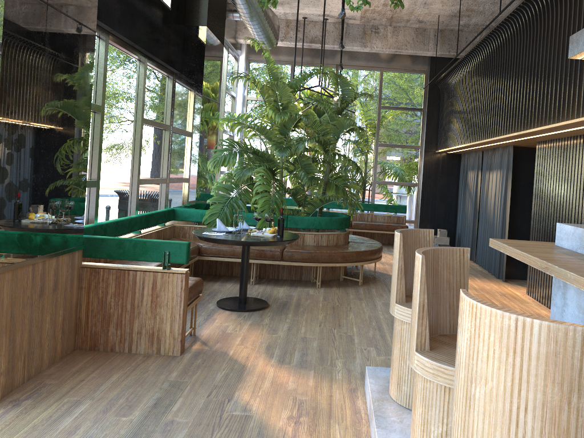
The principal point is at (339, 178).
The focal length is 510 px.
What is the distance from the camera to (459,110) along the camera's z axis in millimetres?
9057

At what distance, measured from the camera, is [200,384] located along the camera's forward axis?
130 inches

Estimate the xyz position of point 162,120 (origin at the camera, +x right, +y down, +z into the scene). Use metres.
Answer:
(-2.30, -0.75, 6.56)

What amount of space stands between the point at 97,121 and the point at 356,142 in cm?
680

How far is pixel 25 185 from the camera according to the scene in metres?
3.04

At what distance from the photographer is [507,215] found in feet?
24.5

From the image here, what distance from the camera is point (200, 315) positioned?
482 centimetres

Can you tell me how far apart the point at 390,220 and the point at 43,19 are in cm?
849

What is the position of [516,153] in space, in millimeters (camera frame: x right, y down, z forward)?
(2678, -386, 7702)

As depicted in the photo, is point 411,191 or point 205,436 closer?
point 205,436

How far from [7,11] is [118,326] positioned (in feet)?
7.40

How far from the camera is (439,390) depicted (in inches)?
79.8

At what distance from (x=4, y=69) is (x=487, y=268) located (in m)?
7.27

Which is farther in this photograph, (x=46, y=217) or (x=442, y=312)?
(x=46, y=217)

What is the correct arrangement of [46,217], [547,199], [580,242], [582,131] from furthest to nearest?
[547,199]
[582,131]
[46,217]
[580,242]

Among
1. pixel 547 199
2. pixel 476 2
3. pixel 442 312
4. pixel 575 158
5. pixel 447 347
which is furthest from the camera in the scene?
pixel 476 2

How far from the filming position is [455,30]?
1013 centimetres

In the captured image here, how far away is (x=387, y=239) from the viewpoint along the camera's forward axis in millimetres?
10852

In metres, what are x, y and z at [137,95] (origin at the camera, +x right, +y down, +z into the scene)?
(-2.28, -0.93, 5.70)

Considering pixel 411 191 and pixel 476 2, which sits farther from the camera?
pixel 411 191

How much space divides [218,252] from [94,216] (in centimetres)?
172

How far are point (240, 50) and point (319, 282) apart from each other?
622 centimetres

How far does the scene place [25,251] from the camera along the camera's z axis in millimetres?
3089
